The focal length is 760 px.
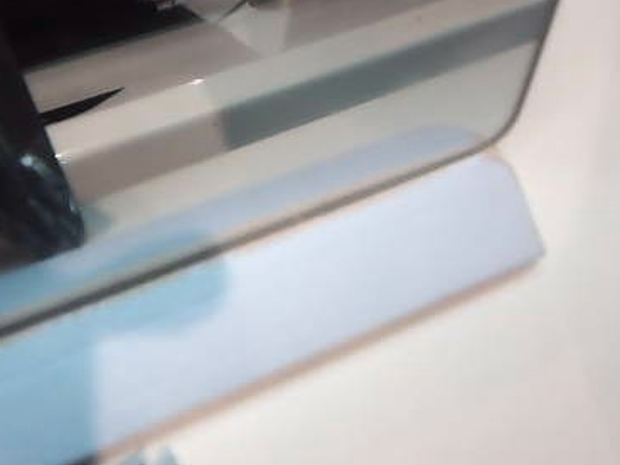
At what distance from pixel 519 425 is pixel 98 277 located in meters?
0.070

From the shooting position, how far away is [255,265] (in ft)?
0.371

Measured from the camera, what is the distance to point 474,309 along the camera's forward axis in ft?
0.414

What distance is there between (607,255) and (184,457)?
77mm

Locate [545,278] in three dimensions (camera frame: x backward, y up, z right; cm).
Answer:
(-13.0, -0.7, 3.8)

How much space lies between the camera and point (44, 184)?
9.8 centimetres

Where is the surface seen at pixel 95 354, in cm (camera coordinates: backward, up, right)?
(-10.5, -1.7, -3.0)

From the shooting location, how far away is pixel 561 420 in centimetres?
12.9

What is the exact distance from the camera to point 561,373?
0.425 ft

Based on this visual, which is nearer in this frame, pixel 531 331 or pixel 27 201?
pixel 27 201

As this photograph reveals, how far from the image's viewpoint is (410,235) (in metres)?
0.122

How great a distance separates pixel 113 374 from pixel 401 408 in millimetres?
44

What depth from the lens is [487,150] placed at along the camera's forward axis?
129mm

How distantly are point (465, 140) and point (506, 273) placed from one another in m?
0.023

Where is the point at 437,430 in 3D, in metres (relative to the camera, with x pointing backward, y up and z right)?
(-0.122, -0.030, 0.019)

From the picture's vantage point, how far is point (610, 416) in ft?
0.431

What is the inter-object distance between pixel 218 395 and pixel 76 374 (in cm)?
2.0

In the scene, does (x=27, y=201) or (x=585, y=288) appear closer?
(x=27, y=201)

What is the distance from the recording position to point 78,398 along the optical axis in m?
0.104

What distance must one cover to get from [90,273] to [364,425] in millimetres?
47
